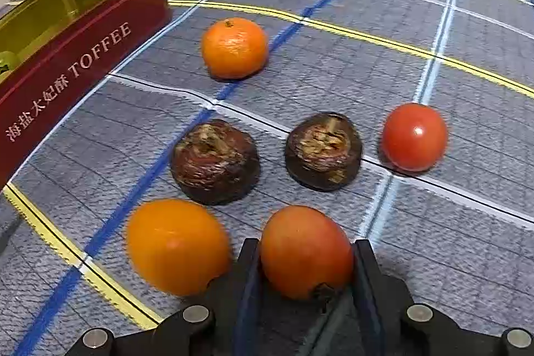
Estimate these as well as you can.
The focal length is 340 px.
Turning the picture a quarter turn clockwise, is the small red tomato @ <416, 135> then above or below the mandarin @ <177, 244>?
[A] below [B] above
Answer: A
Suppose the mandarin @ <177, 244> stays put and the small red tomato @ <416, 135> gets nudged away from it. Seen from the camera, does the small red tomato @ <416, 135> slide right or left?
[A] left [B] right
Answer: B
